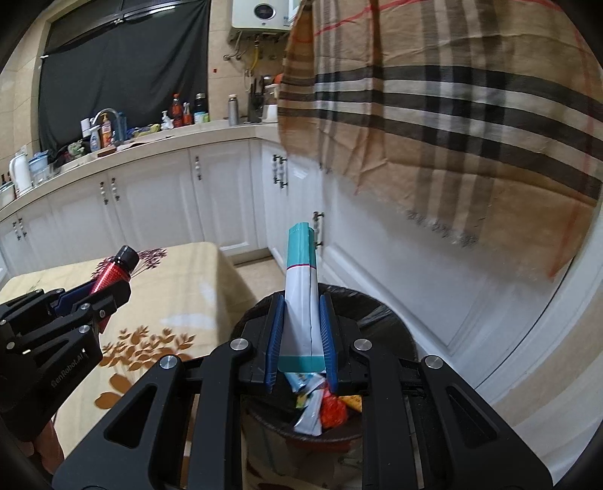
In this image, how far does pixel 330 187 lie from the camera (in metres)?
0.572

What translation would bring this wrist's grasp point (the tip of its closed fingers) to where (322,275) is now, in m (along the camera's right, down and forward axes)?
(0.062, 0.066, 0.600)

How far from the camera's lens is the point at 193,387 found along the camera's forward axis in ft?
0.207

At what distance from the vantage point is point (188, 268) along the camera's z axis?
332 millimetres

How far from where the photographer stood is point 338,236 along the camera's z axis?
596 mm

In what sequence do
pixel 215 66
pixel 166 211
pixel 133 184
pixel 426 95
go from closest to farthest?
pixel 426 95
pixel 133 184
pixel 166 211
pixel 215 66

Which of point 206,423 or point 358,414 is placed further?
point 358,414

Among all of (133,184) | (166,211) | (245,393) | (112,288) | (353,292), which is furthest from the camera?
(166,211)

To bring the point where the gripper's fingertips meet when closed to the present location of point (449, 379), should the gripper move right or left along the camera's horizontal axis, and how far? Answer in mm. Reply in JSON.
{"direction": "right", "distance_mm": 47}

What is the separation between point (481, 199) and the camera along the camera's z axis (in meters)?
0.195

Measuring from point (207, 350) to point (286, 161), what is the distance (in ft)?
2.344

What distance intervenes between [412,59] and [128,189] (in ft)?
3.850

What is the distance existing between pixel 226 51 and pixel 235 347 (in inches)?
69.29

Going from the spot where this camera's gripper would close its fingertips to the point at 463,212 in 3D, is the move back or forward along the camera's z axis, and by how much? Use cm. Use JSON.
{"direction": "forward", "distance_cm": 9.2}

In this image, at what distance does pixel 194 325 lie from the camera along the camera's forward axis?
23.8 centimetres

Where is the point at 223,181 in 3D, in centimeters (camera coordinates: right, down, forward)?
(-38.8, -30.1, 107.3)

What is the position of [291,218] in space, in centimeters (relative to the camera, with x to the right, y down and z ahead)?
(-4.2, -9.5, 88.3)

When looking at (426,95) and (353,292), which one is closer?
(426,95)

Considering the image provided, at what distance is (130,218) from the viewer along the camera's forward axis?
3.040 feet

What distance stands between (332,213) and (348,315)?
0.926 feet

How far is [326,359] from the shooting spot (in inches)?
3.21

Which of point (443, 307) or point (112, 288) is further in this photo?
point (443, 307)

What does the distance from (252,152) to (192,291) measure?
0.929 metres

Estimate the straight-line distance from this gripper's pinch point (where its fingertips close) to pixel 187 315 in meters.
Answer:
0.195

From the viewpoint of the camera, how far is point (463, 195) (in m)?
0.214

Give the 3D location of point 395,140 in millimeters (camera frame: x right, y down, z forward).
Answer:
(128, -140, 279)

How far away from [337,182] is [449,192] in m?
0.335
